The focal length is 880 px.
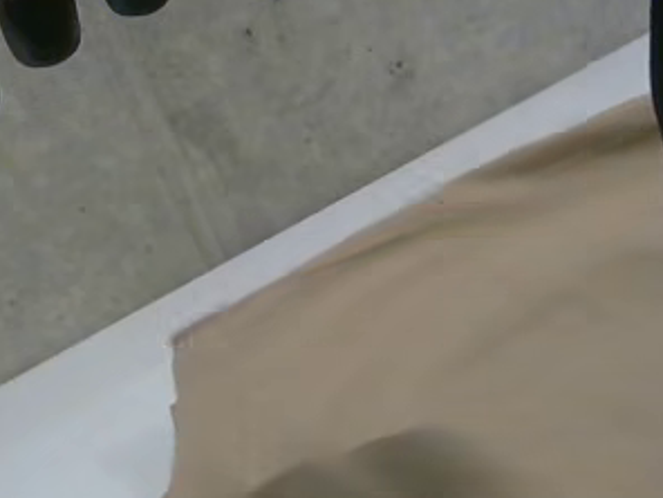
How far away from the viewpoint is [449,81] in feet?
2.559

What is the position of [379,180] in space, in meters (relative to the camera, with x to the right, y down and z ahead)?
(0.040, -0.056, 0.750)

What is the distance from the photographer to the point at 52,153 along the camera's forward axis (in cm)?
64.6

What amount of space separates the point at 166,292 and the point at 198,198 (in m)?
0.078

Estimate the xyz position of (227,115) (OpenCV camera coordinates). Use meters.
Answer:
(-0.082, -0.104, 0.700)

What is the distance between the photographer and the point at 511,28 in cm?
80.3

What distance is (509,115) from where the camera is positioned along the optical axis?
78.0cm

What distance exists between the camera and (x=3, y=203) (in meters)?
0.634

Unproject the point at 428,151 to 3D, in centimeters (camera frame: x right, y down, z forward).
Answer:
(8.4, -8.3, 77.4)

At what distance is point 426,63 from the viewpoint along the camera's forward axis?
0.770 m

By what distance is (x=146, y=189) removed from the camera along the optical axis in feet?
2.220

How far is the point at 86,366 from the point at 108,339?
5.1 cm

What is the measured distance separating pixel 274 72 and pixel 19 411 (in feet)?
1.085

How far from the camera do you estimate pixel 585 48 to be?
837 millimetres

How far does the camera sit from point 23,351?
2.115ft
